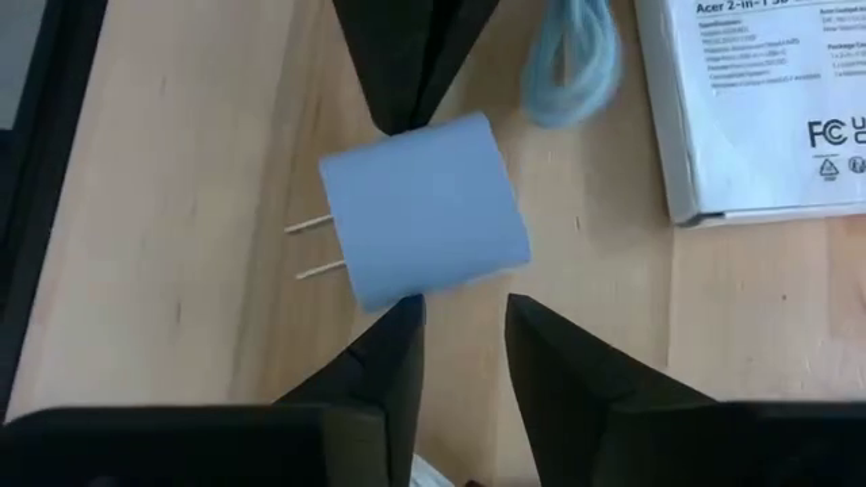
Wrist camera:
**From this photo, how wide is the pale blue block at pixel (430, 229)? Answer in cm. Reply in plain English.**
The true width of the pale blue block at pixel (430, 229) is 4 cm.

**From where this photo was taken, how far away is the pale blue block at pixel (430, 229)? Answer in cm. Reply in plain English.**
In this image, the depth of the pale blue block at pixel (430, 229) is roughly 10 cm.

